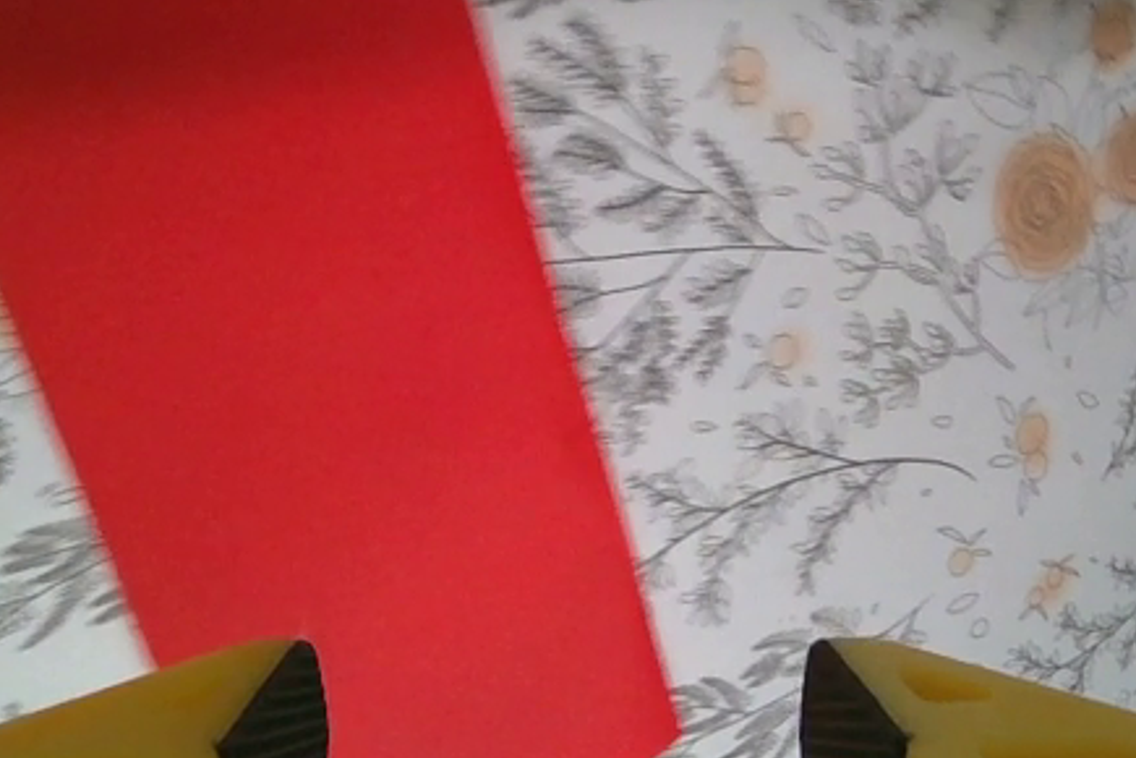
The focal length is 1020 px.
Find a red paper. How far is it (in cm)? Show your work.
Location: (218, 129)
Edges: (79, 471), (546, 289)
Apparent size = √((546 - 79)² + (471 - 289)²) = 501 px
Actual size ≈ 9.9 cm
Depth = focal length · actual size / apparent size = 1020 · 9.9 / 501 = 20.2 cm
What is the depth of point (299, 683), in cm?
8.6
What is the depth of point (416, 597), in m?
0.217
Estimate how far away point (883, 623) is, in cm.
27.4
